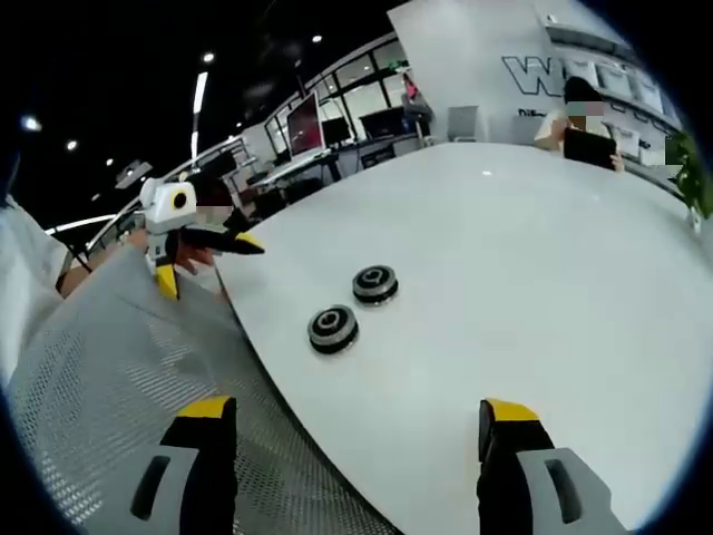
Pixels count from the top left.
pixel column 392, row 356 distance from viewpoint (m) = 0.172
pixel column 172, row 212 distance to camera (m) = 0.228
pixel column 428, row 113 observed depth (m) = 1.946
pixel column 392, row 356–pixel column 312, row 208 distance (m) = 0.478
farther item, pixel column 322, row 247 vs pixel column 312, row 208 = pixel column 312, row 208
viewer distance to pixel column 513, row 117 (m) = 1.470
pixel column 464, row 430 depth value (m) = 0.112
